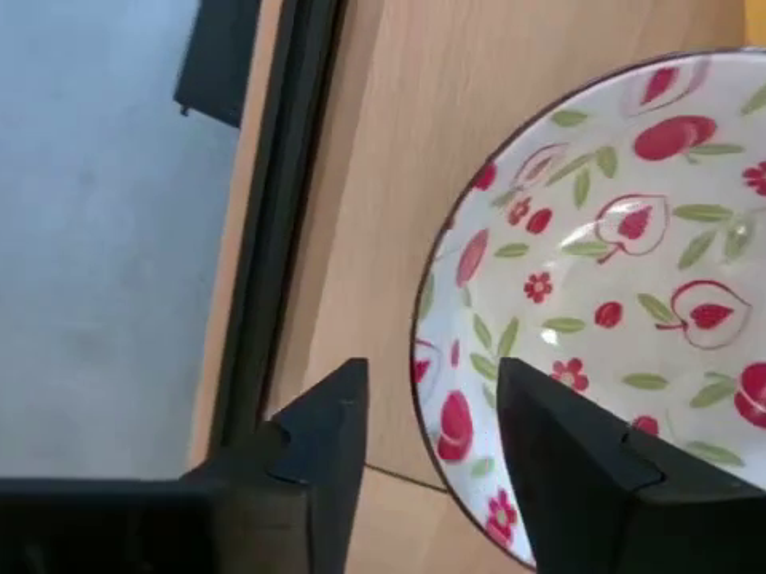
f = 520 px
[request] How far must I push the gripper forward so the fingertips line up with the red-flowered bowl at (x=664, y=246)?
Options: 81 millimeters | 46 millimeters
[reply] 46 millimeters
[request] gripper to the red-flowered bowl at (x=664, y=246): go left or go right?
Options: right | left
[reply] right
